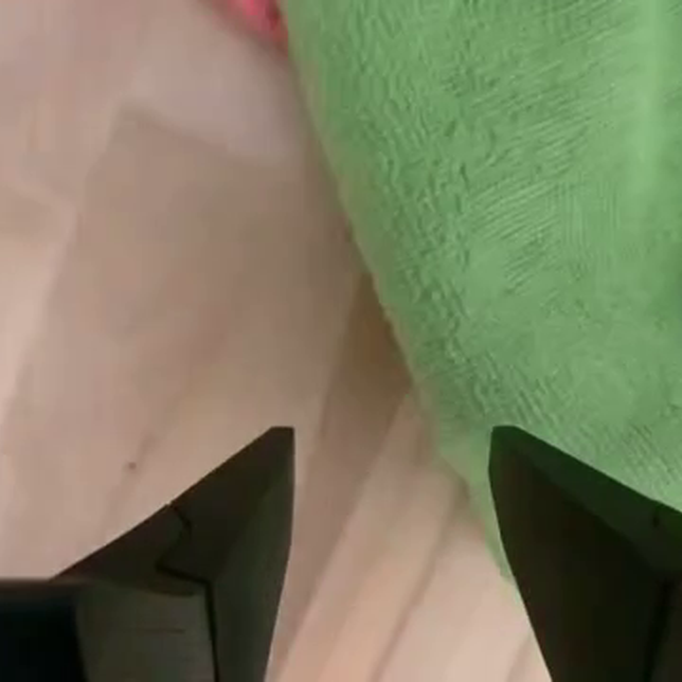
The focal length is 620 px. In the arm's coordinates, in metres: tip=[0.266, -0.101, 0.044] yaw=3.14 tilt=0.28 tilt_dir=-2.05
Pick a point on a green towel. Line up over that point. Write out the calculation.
Green towel: at (645, 173)
Where the gripper would land: (355, 393)
Error right in the picture ≈ 0.069 m
Error up in the picture ≈ 0.056 m
Picture right, in the arm's axes = (cos(yaw), sin(yaw)) = (cos(3.14), sin(3.14)) = (-1.000, 0.002)
Picture up, in the arm's axes = (-sin(yaw), cos(yaw)) = (-0.002, -1.000)
Move = error right × picture right + error up × picture up = 0.069 × (-1.000, 0.002) + 0.056 × (-0.002, -1.000) = (-0.069, -0.056) m
Goal = tip + move = (0.266, -0.101) + (-0.069, -0.056) = (0.197, -0.157) m
Length of the move = √((-0.069)² + (-0.056)²) = 0.089 m
Lined up before moving (within 0.02 m)? 0.089 ≥ 0.02, so no
